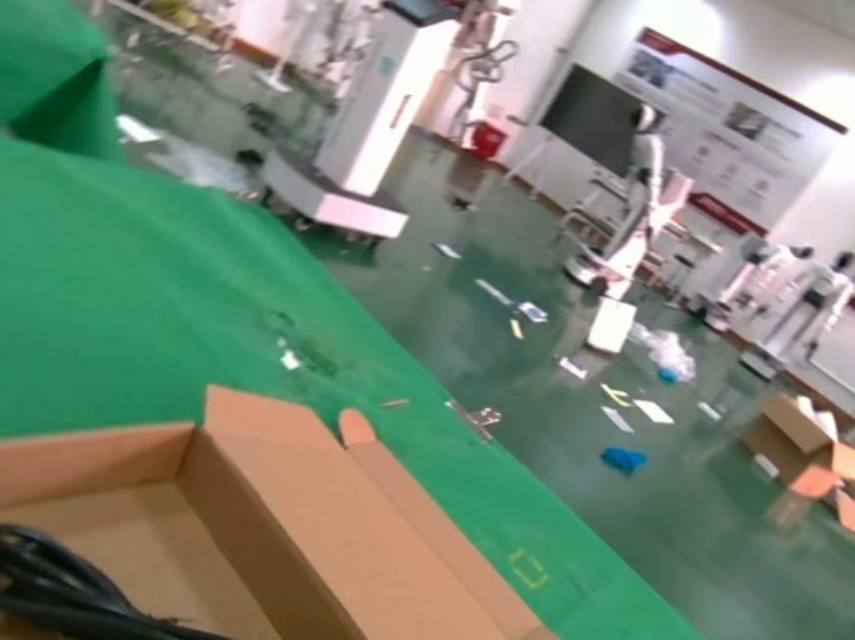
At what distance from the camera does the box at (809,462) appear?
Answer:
Estimated at 147.4 inches.
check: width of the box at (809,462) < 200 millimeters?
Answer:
No.
